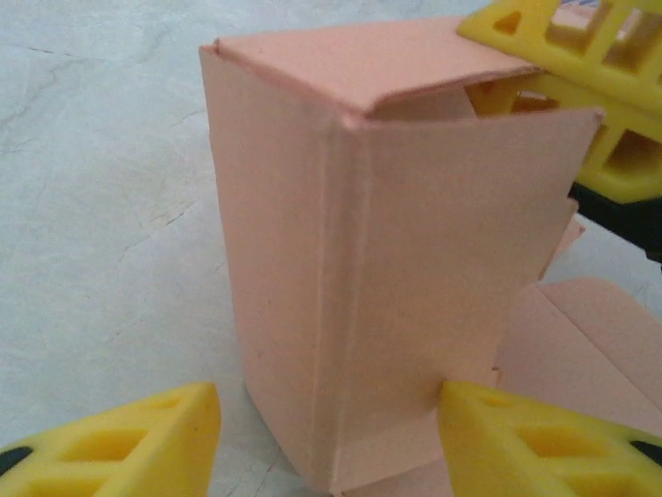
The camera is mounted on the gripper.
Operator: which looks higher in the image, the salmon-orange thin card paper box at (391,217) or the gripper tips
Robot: the salmon-orange thin card paper box at (391,217)
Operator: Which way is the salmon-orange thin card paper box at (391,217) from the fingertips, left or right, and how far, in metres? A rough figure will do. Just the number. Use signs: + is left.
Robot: -0.01
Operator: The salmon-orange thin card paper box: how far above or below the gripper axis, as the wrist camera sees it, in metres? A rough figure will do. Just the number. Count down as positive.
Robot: -0.05
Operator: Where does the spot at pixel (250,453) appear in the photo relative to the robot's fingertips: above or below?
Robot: below
